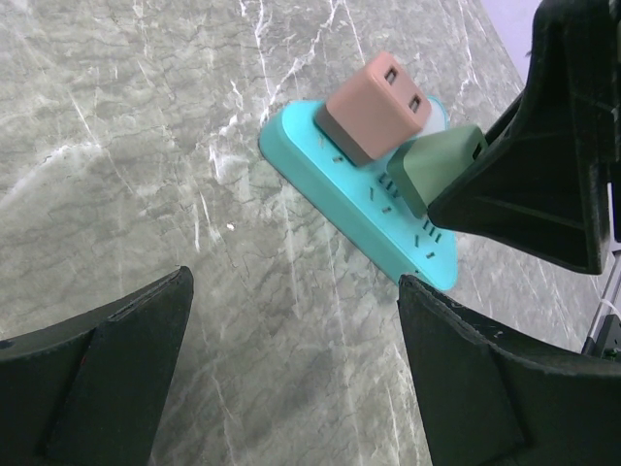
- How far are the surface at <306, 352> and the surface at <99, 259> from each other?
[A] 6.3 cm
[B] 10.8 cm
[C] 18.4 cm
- B
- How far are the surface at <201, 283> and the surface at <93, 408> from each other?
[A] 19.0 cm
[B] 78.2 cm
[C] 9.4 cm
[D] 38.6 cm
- C
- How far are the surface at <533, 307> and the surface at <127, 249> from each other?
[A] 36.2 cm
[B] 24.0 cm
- A
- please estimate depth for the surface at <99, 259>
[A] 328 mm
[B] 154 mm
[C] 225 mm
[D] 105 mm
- B
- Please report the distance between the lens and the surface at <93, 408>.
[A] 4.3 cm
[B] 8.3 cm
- B
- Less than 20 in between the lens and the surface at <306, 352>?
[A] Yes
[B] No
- A
